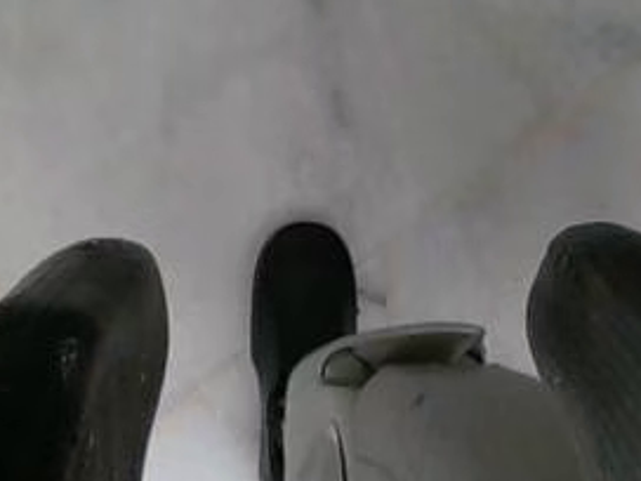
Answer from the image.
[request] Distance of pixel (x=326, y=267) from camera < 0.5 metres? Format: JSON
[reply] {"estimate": false}
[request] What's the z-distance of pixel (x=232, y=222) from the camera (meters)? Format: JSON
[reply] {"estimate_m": 0.670}
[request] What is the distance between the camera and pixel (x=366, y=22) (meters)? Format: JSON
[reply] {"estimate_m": 0.680}
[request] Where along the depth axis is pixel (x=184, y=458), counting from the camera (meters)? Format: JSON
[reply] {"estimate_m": 0.667}
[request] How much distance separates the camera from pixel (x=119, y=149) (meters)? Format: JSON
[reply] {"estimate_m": 0.661}
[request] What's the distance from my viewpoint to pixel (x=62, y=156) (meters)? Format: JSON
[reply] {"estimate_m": 0.658}
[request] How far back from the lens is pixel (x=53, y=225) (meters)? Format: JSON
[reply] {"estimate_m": 0.658}
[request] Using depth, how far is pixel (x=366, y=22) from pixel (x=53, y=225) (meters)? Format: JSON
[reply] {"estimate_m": 0.263}
